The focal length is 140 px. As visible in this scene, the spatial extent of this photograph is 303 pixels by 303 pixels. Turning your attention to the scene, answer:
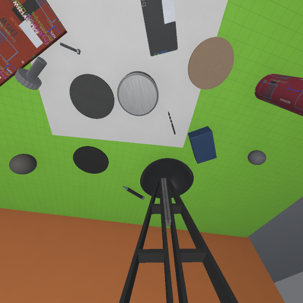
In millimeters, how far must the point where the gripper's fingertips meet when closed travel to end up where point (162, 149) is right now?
286

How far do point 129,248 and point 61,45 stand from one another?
64.7cm

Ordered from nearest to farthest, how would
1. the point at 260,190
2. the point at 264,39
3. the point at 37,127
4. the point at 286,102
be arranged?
the point at 286,102, the point at 264,39, the point at 37,127, the point at 260,190

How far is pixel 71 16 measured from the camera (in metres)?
0.241

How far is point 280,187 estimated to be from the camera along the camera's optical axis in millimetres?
514

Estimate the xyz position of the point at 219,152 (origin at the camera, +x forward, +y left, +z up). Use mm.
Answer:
(415, -201, -2)

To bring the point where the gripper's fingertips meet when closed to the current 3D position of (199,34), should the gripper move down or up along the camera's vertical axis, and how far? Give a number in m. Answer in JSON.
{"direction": "up", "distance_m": 0.241}

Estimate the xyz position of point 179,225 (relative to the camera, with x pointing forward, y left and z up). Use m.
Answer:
(0.645, -0.131, -0.340)

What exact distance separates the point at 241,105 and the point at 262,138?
0.132m

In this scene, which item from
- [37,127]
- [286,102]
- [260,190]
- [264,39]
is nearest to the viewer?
[286,102]

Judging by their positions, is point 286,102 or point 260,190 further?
point 260,190

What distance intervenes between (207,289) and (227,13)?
2.594 ft

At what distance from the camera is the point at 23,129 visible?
1.180ft

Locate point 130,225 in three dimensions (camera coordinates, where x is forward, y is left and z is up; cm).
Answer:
(61.8, 9.2, -32.8)

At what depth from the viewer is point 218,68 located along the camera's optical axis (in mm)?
287

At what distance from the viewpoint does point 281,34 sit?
264 millimetres

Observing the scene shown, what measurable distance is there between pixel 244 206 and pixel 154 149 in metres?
0.468

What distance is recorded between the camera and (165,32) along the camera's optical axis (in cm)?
25.6

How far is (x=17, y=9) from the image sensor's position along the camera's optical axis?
22.6 centimetres

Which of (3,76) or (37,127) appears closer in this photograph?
(3,76)

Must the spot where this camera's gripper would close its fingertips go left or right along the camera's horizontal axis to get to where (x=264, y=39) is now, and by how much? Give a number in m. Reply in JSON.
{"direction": "right", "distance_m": 0.206}

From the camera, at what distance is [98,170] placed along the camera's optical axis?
0.437m

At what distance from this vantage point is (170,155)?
1.370 feet

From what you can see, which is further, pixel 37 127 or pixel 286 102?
pixel 37 127

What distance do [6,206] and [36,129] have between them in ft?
1.320

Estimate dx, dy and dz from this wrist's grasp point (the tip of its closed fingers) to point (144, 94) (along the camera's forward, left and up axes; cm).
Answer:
(16.2, 2.5, 14.1)

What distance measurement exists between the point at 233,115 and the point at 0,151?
25.13 inches
